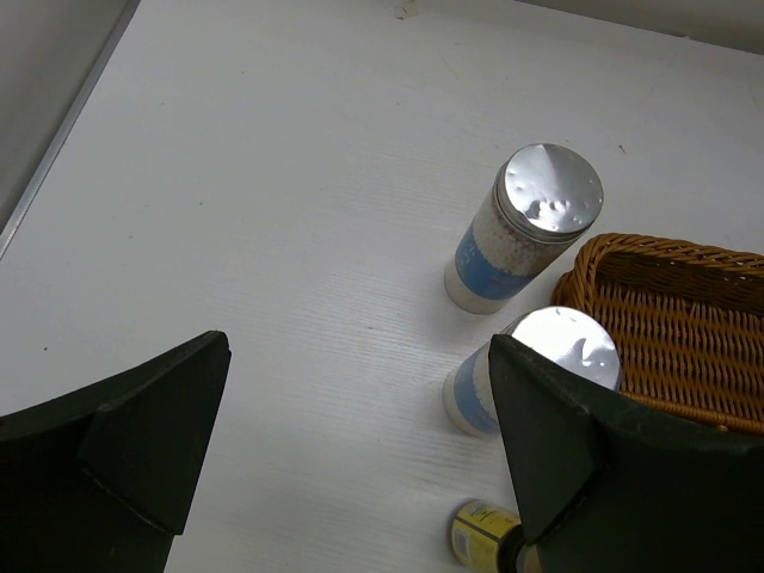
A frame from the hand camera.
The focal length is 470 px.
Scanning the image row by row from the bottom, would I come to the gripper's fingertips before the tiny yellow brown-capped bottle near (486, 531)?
no
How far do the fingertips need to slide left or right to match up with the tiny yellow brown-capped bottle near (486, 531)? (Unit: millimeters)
70 millimeters right
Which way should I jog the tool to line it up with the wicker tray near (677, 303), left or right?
right
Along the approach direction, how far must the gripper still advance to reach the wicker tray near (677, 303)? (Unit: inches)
6.3 inches
